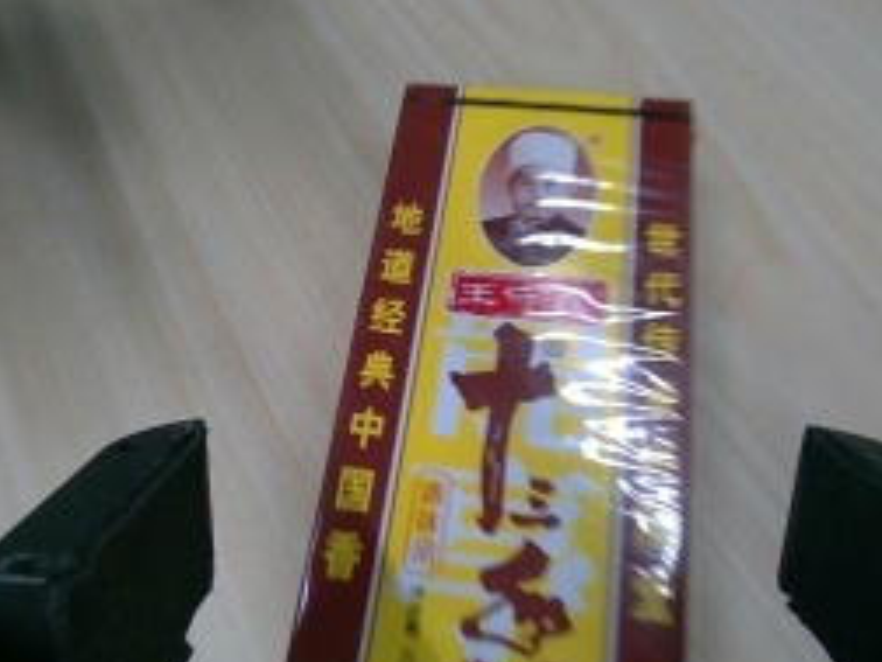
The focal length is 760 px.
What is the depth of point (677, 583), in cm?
11.4
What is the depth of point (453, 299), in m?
0.136
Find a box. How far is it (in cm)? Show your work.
Pixel: (491, 593)
Edges: (342, 393), (688, 418)
Span in the image = √((688 - 342)² + (418 - 393)²) = 347 px
True span ≈ 5.7 cm
Depth = focal length × true span / span in the image = 760 × 5.7 / 347 = 12.5 cm
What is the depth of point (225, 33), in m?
0.205
